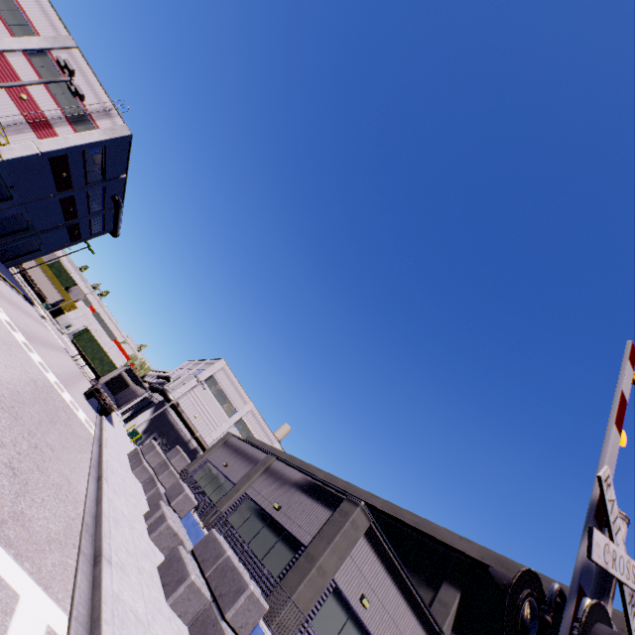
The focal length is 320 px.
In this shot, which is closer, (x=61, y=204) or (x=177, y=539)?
(x=177, y=539)

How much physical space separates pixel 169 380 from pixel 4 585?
55.9m

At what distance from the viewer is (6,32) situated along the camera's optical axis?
1007 inches

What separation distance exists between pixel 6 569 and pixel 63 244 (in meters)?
52.9

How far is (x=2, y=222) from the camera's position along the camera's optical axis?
32.8 metres

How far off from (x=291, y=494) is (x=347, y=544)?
4.43 meters

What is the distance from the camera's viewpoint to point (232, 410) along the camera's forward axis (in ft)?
157

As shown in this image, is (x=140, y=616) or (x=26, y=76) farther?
(x=26, y=76)

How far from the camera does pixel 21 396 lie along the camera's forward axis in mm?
10672

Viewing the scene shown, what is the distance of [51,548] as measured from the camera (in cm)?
593

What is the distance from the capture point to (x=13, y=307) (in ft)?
80.0

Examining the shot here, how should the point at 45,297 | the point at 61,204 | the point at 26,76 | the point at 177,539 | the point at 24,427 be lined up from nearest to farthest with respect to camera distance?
1. the point at 24,427
2. the point at 177,539
3. the point at 26,76
4. the point at 61,204
5. the point at 45,297

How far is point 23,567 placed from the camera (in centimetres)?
485

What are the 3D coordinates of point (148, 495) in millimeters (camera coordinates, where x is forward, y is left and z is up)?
(17984, 9582, -10088)

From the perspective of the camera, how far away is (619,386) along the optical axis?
13.7 feet

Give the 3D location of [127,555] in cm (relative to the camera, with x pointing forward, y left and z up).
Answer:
(845, 505, -632)

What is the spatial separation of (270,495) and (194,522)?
3744 mm

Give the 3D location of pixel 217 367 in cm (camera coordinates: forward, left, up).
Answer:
(4716, 1481, -744)

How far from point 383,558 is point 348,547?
232cm

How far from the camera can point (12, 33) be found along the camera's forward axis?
2578 centimetres

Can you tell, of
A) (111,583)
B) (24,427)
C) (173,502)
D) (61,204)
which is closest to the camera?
(111,583)

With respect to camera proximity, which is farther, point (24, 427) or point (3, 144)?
point (3, 144)

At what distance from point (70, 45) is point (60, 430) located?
3422 cm
